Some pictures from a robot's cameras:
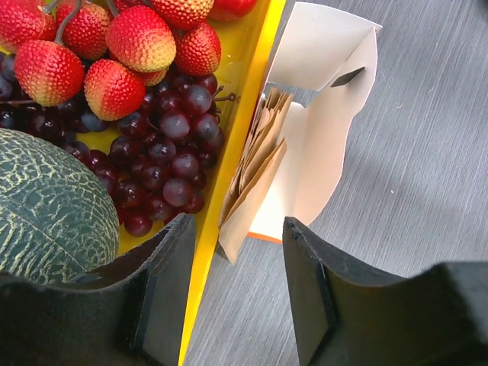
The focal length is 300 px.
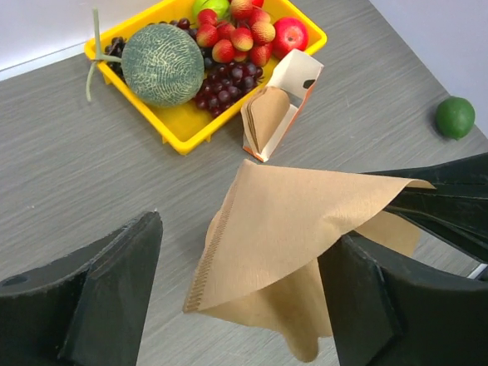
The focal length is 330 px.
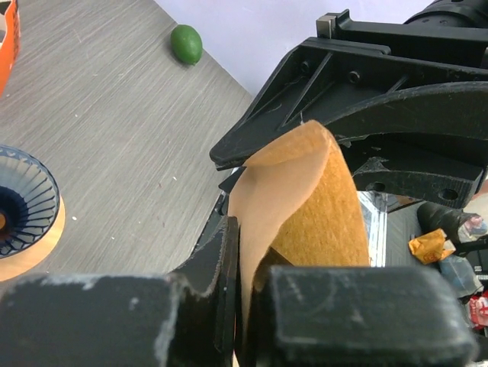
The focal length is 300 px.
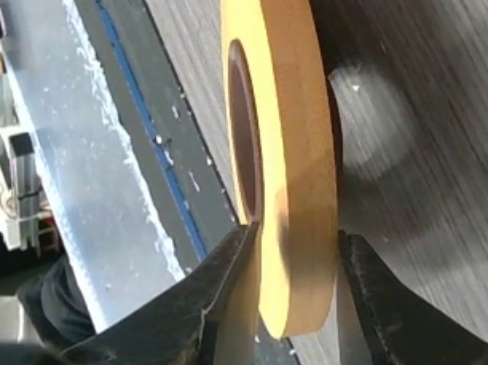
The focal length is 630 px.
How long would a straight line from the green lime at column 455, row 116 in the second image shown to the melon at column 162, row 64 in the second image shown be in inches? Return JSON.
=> {"result_in": 22.0}
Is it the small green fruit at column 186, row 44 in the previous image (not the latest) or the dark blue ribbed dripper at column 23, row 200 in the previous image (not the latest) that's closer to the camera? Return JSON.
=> {"result": "dark blue ribbed dripper"}
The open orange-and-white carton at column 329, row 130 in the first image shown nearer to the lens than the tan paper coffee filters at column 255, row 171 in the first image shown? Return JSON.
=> {"result": false}
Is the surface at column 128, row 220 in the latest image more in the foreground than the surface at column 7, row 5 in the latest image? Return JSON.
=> {"result": true}
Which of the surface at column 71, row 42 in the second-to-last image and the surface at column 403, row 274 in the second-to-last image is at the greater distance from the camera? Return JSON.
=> {"result": "surface at column 71, row 42 in the second-to-last image"}
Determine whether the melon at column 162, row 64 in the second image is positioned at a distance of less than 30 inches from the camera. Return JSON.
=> {"result": true}
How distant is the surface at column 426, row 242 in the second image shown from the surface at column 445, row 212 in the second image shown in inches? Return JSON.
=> {"result_in": 20.4}
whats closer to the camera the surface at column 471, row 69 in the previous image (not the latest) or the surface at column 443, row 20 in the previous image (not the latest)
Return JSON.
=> {"result": "surface at column 471, row 69 in the previous image (not the latest)"}
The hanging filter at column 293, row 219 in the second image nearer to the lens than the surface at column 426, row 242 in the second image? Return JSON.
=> {"result": true}
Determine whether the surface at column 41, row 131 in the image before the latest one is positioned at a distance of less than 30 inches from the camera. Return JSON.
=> {"result": true}
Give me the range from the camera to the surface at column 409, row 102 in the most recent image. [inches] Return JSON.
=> {"result_in": 6.7}
